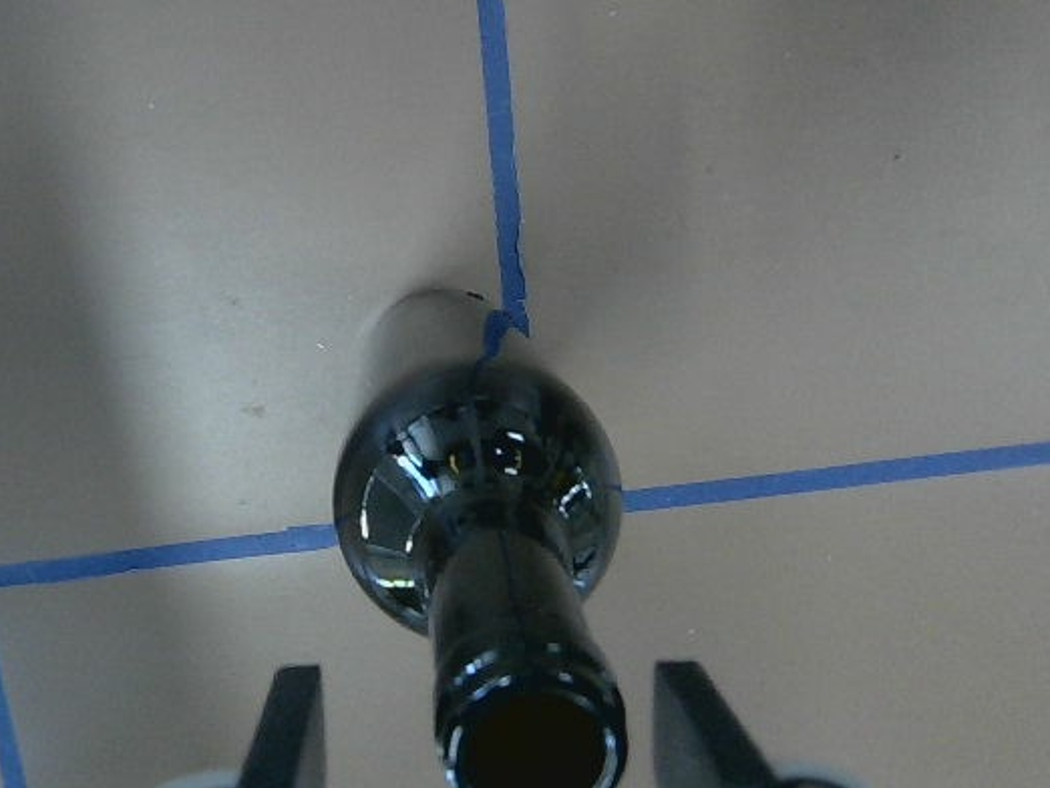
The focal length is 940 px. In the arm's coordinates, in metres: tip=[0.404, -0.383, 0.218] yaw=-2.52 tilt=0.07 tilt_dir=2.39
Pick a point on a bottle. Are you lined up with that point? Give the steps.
Bottle: pixel (477, 501)
Spot straight below the gripper: (485, 706)
Gap right in the picture ~ 0.003 m
Gap up in the picture ~ 0.021 m
Picture right, in the arm's axes = (cos(yaw), sin(yaw)) = (cos(-2.52), sin(-2.52)) = (-0.813, -0.582)
Picture up, in the arm's axes = (-sin(yaw), cos(yaw)) = (0.582, -0.813)
Move = gap right * picture right + gap up * picture up = 0.003 * (-0.813, -0.582) + 0.021 * (0.582, -0.813) = (0.010, -0.019) m
Target = tip + move = (0.404, -0.383) + (0.010, -0.019) = (0.414, -0.402) m
Length of the move = sqrt(0.010**2 + (-0.019)**2) = 0.021 m
Lined up (within 0.02 m)? 0.021 >= 0.02, so no
